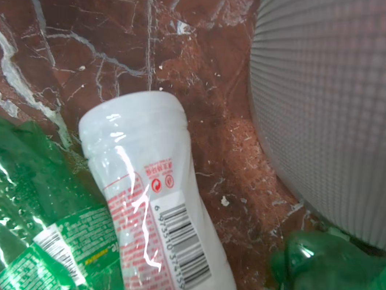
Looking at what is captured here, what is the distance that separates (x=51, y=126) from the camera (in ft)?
0.594

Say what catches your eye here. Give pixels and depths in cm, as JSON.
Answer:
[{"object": "milky-white bottle", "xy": [162, 221], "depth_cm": 10.9}]

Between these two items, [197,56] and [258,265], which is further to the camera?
[197,56]

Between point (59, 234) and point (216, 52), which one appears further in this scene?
point (216, 52)

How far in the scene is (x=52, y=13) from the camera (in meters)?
0.201

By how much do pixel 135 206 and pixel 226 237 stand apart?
0.075 meters

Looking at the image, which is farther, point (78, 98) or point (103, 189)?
point (78, 98)

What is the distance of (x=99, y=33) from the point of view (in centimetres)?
19.5

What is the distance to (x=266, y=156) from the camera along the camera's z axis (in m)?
0.168

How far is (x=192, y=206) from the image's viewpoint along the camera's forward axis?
117 mm

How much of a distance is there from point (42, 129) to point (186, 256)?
14.0cm

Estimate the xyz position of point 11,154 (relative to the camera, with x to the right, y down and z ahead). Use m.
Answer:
(-0.091, 0.005, 0.127)

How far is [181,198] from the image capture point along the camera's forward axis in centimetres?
11.5

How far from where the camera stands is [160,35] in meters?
0.192

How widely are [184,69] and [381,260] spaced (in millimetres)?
160

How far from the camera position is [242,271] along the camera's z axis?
0.152m

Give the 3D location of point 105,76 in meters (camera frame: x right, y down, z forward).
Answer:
(-0.064, -0.045, 0.187)

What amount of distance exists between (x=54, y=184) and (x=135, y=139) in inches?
2.15
